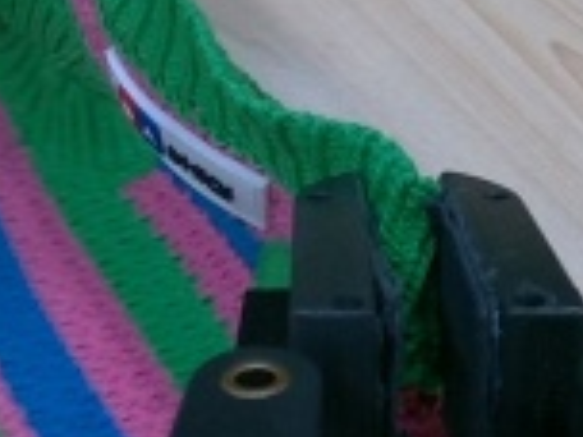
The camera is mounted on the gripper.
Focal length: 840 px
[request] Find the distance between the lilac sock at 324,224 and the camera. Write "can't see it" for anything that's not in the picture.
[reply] can't see it
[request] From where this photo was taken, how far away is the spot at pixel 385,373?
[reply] 3.2 inches
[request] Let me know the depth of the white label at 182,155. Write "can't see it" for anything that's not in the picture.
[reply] 5.4 inches
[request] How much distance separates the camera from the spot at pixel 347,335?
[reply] 2.9 inches
